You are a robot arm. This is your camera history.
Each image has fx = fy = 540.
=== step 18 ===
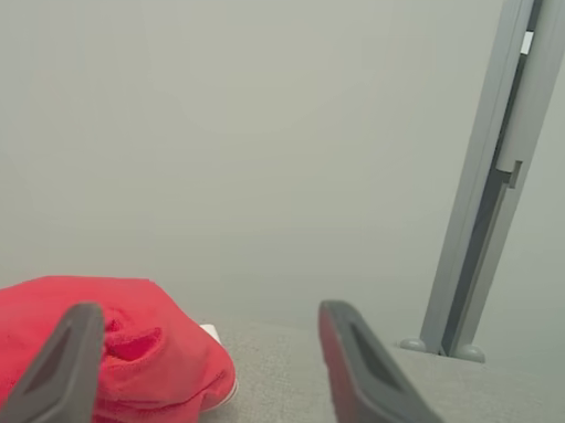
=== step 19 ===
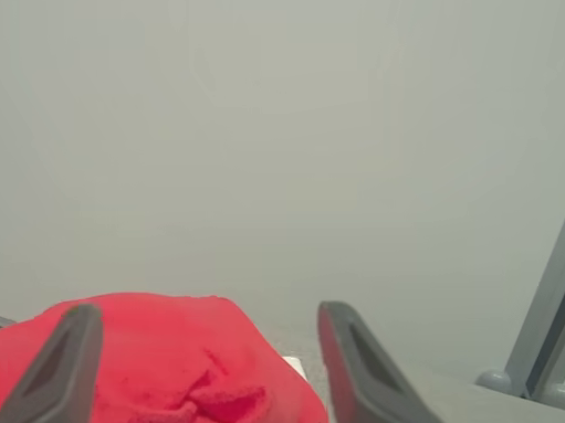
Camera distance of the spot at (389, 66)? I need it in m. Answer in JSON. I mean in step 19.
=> {"result_m": 0.665}
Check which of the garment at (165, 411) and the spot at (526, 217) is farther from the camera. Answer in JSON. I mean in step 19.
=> {"result": "spot at (526, 217)"}
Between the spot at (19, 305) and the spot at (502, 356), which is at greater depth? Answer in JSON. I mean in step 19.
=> {"result": "spot at (19, 305)"}
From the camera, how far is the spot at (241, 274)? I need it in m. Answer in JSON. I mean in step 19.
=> {"result_m": 0.780}
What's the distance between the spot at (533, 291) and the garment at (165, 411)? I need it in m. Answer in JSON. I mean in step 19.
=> {"result_m": 0.621}
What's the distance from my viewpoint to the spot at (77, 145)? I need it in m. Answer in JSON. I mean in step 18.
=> {"result_m": 0.785}
